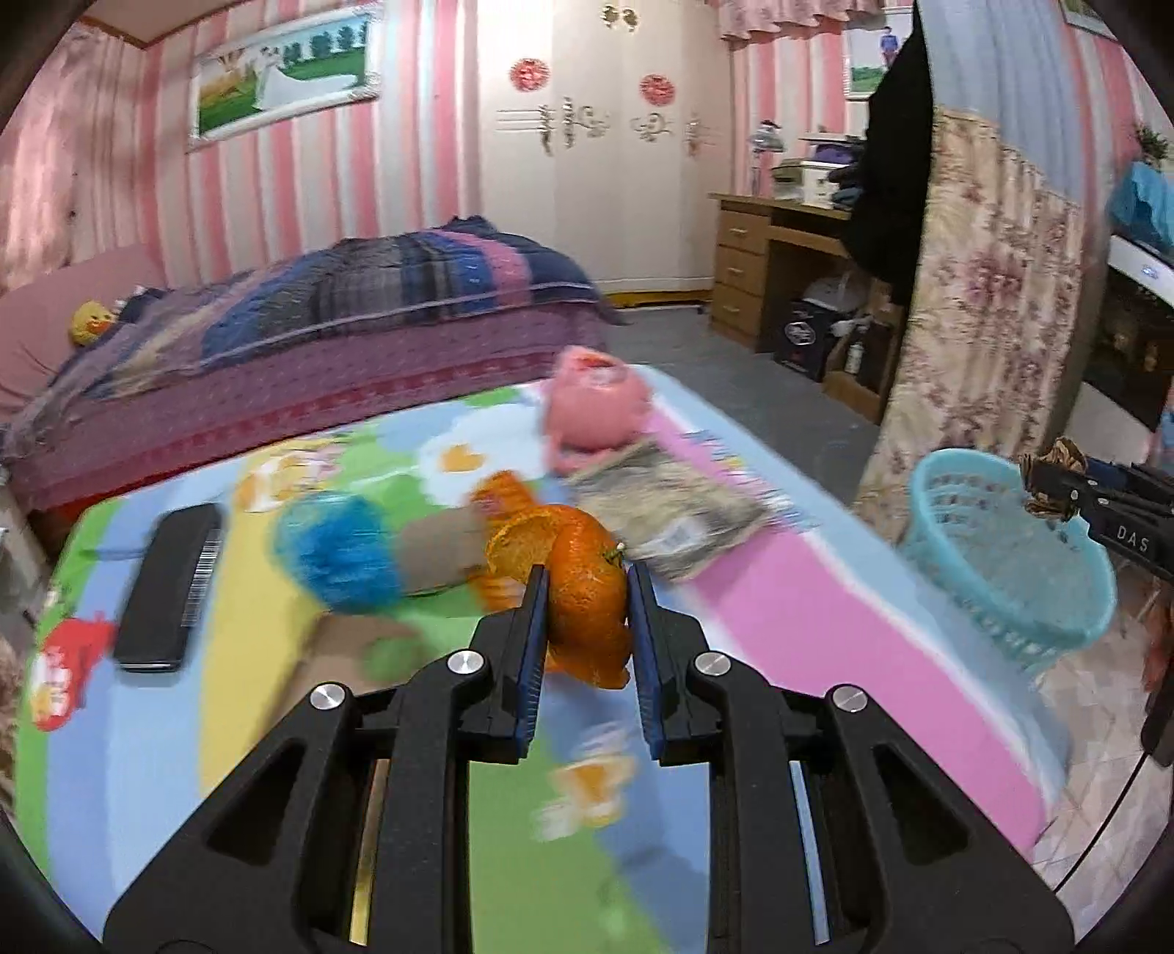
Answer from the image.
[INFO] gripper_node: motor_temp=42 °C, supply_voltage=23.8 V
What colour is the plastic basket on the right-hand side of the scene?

The basket is light blue.

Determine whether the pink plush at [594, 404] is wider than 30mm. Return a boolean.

True

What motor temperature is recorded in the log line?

42 °C

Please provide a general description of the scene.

The photograph shows a bedroom with striped walls, a bed, a wardrobe and a desk in the background. In the foreground, a black gripper is positioned over a surface with a colourful covering, on which several assorted items are scattered. A plastic basket and part of another gripper are visible on the right.

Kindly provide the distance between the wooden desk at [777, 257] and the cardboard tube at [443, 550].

~2025mm

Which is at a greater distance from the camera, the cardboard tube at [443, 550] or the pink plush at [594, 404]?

The pink plush

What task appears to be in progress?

Picking up orange peel

